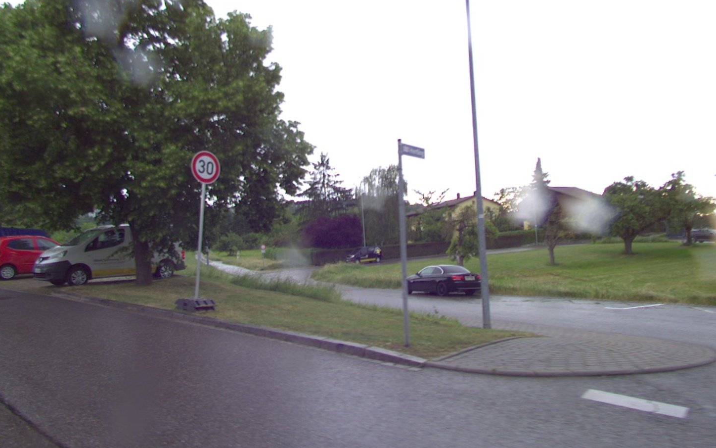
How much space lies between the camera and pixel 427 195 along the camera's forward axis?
6745 centimetres

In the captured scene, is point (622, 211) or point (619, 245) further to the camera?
point (619, 245)

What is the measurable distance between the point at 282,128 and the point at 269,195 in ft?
5.88

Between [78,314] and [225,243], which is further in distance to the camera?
[225,243]

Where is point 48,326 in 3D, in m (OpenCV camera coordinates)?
(-6.36, 2.06, 9.97)

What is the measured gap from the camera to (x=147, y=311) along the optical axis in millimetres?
9262

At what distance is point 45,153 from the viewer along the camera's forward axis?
458 inches

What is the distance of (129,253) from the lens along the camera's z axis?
50.2 ft

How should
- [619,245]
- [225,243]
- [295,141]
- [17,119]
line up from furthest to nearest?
[619,245] > [225,243] > [295,141] > [17,119]

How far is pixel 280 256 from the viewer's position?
68.0 m

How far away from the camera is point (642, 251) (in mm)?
49105

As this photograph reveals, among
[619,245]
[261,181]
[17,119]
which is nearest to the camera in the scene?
[17,119]

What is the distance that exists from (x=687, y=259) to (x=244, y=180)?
1654 inches

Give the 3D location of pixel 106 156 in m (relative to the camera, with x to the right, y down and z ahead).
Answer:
(-5.23, -1.37, 10.13)

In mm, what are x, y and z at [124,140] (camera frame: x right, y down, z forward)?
(-5085, -1761, 10615)

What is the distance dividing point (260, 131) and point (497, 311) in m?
8.69

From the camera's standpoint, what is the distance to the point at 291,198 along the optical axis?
564 inches

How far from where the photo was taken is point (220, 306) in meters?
9.91

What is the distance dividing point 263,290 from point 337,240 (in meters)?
42.7

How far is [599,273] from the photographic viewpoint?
36271mm

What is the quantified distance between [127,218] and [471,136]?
30.8ft

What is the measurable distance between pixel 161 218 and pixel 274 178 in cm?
287

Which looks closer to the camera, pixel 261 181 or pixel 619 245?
pixel 261 181
